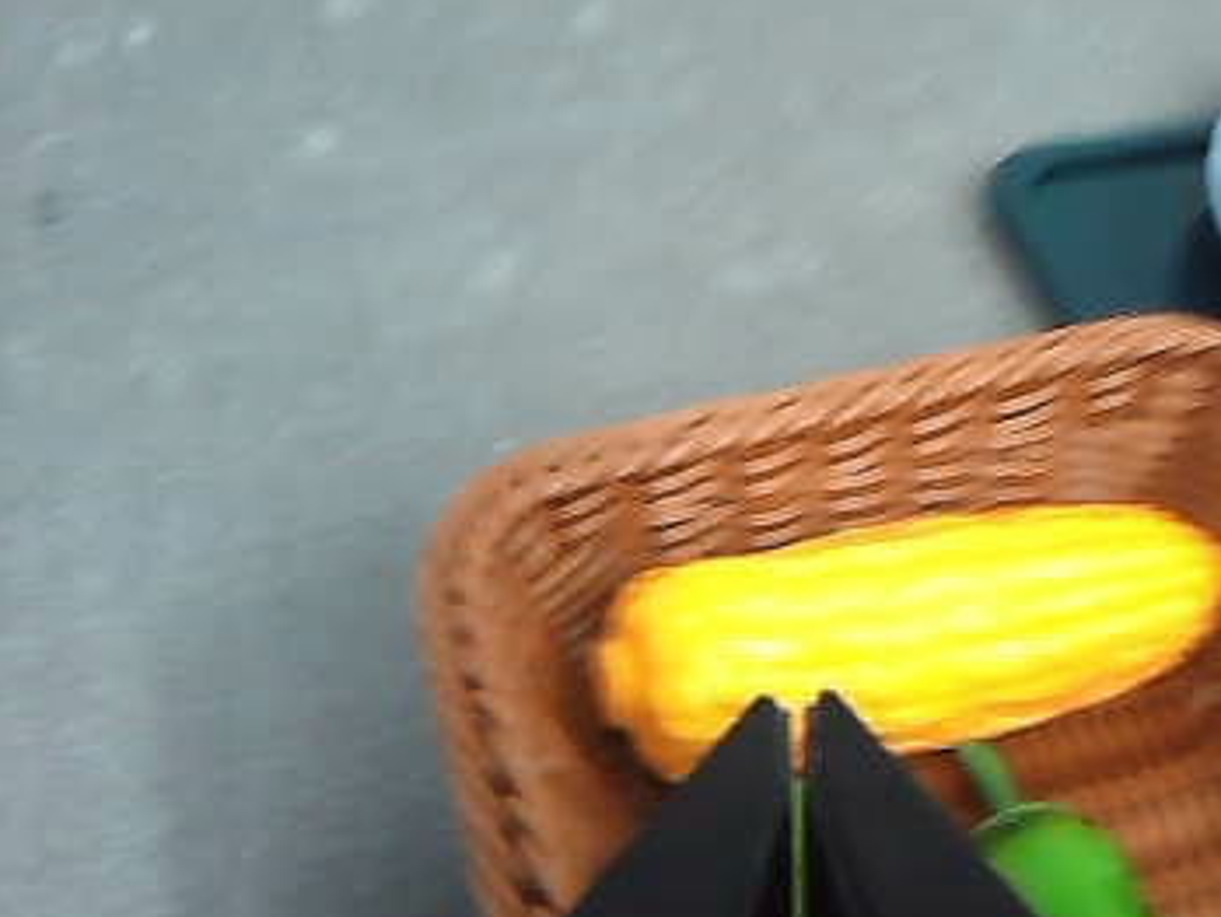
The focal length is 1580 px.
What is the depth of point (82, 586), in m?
0.38
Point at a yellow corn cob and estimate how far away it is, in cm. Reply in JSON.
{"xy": [963, 624], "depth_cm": 31.6}
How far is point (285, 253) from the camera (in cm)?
46.2
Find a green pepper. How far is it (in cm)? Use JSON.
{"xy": [1047, 852], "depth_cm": 29.5}
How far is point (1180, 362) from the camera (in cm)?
36.4
